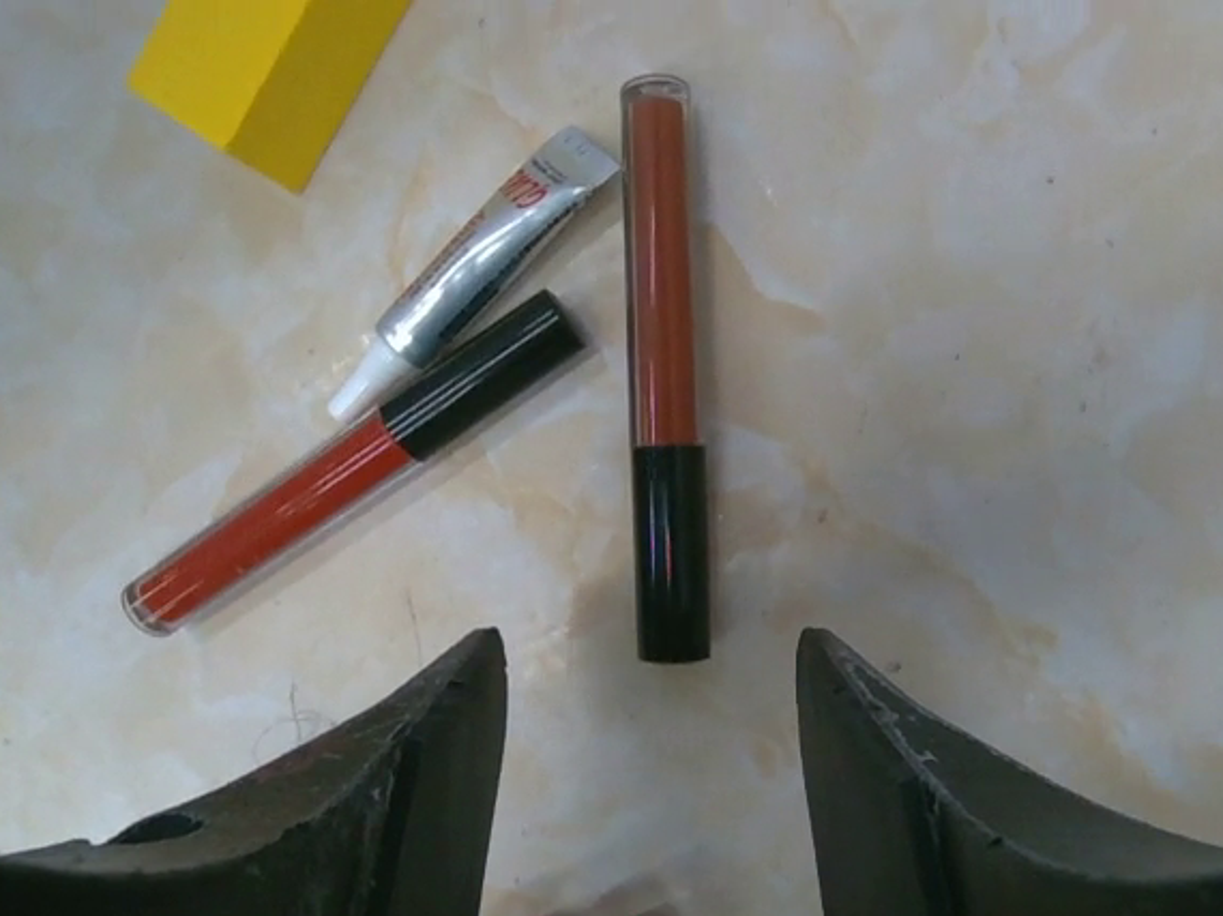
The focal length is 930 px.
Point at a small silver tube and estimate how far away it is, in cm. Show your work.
Location: (466, 262)
Edge pixels: (336, 417), (595, 141)
Span in pixels = √((595 − 336)² + (417 − 141)²) = 378 px
Real span ≈ 7.1 cm
Depth = focal length × real span / span in pixels = 930 × 7.1 / 378 = 17.5 cm
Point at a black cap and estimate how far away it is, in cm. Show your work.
Location: (488, 374)
Edge pixels: (396, 436), (567, 315)
Span in pixels = √((567 − 396)² + (436 − 315)²) = 209 px
Real span ≈ 3.9 cm
Depth = focal length × real span / span in pixels = 930 × 3.9 / 209 = 17.4 cm
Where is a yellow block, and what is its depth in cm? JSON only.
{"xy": [264, 74], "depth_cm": 16.1}
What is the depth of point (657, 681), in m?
0.176
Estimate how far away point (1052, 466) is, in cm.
16.4
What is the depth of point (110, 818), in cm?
19.4
